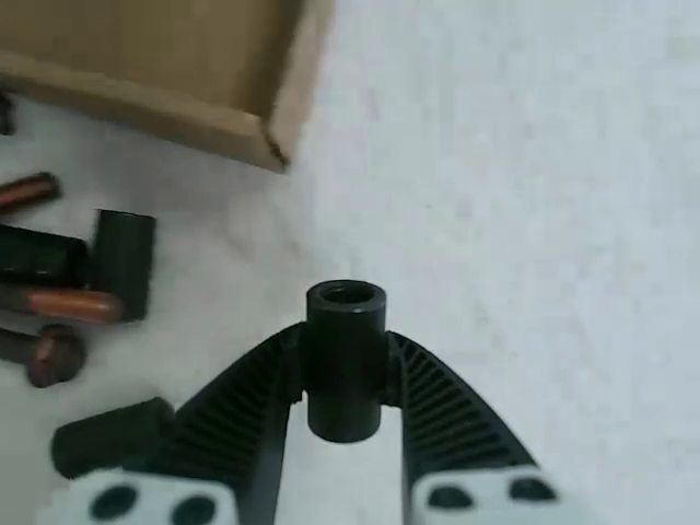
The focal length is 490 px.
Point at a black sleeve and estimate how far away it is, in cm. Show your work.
Pixel: (345, 378)
Opposite edges: (345, 280), (345, 443)
Span in pixels = 443 − 280 = 163 px
Physical span ≈ 4.0 cm
Distance from the camera = focal length × physical span ÷ span in pixels = 490 × 4.0 ÷ 163 = 12.0 cm
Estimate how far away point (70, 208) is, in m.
0.17
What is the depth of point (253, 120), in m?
0.12
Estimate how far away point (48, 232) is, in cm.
16.8
